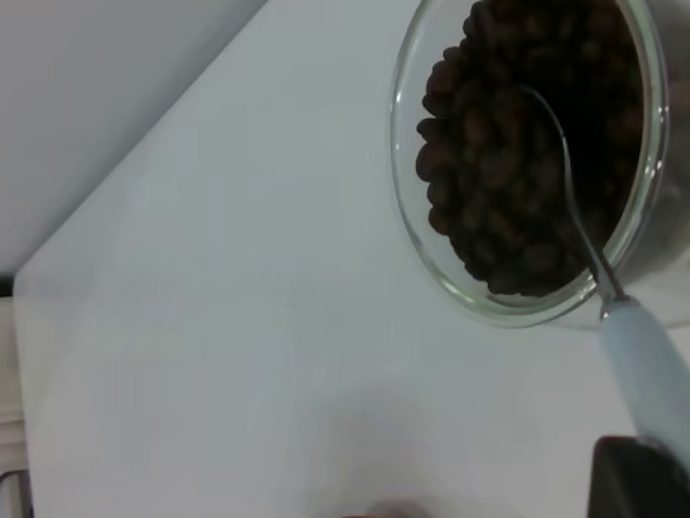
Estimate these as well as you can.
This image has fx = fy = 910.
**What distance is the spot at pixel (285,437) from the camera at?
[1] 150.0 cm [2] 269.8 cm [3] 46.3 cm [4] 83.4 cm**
[3]

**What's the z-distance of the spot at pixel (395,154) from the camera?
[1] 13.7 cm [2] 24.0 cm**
[2]

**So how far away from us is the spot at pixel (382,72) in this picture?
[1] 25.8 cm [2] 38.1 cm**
[2]

